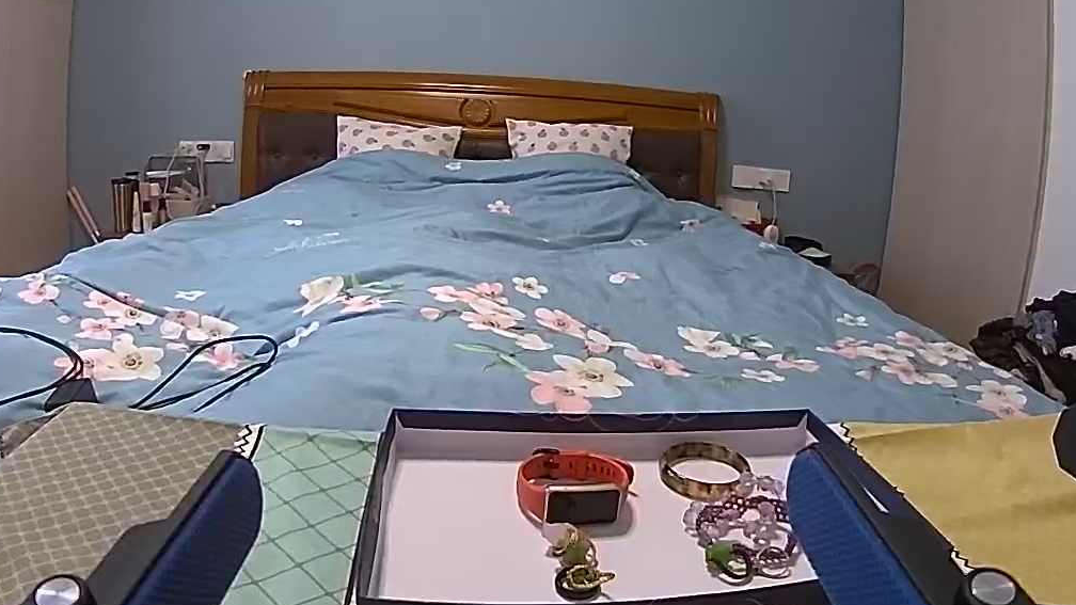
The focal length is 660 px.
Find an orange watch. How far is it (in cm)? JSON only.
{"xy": [578, 502], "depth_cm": 35.0}
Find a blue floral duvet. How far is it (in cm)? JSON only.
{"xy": [406, 280], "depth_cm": 99.1}
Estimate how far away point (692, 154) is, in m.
2.42
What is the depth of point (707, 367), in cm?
85.6
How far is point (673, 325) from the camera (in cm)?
106.8
